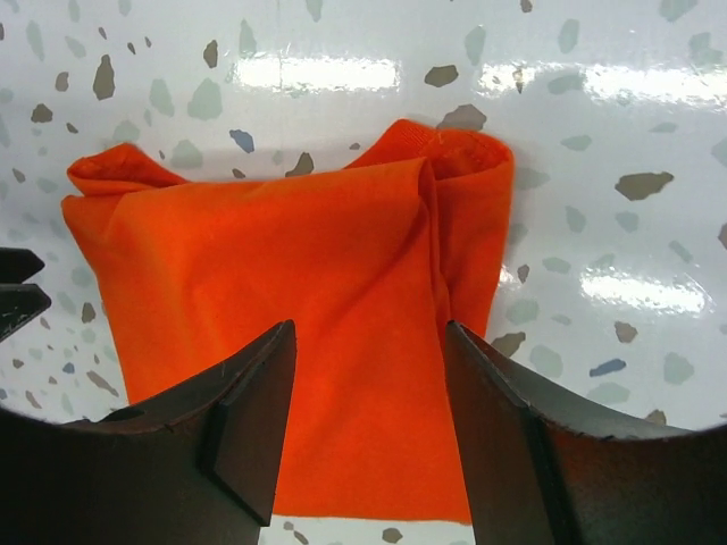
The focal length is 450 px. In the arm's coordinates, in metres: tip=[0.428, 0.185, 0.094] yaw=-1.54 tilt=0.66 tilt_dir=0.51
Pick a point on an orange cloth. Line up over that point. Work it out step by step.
Orange cloth: pixel (372, 252)
Where the gripper would land: (409, 287)
Offset right in the image: about -0.016 m
Offset up in the image: about 0.015 m
Image right, in the arm's axes = (cos(yaw), sin(yaw)) = (cos(-1.54), sin(-1.54)) = (0.031, -1.000)
Image up, in the arm's axes = (-sin(yaw), cos(yaw)) = (1.000, 0.031)
Move = offset right * image right + offset up * image up = -0.016 * (0.031, -1.000) + 0.015 * (1.000, 0.031) = (0.015, 0.016) m
Target = tip + move = (0.428, 0.185) + (0.015, 0.016) = (0.443, 0.201) m
Length of the move = sqrt(0.015^2 + 0.016^2) = 0.022 m
Lined up before moving (within 0.02 m)? 0.022 >= 0.02, so no
